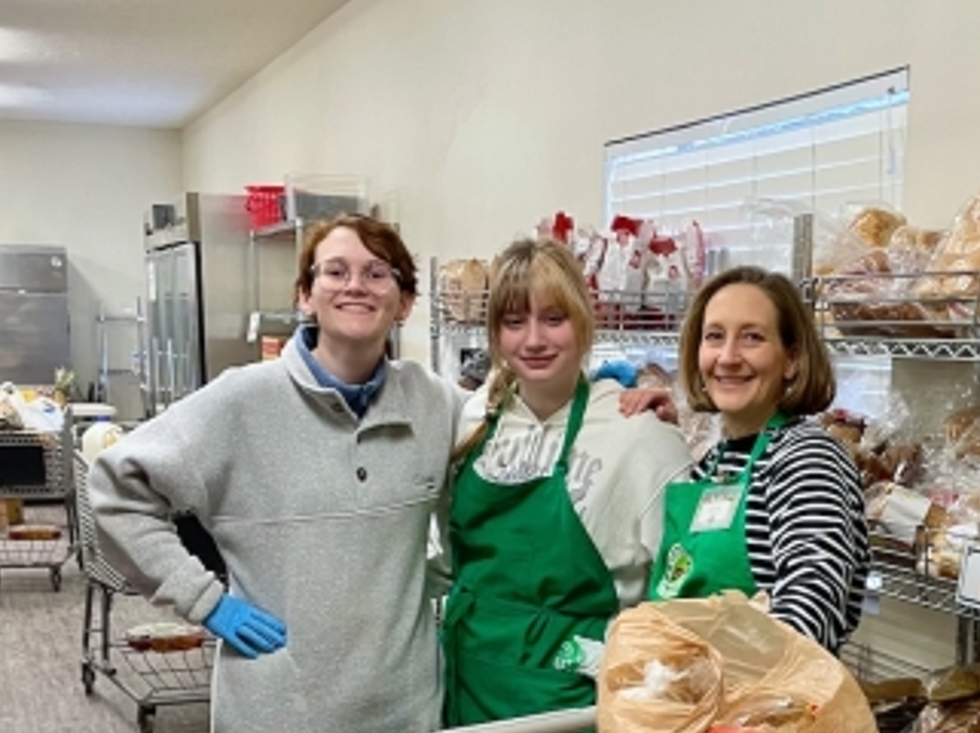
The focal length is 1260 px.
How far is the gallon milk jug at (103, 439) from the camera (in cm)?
464.1
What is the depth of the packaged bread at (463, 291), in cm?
347.7
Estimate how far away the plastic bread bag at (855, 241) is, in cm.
216.8
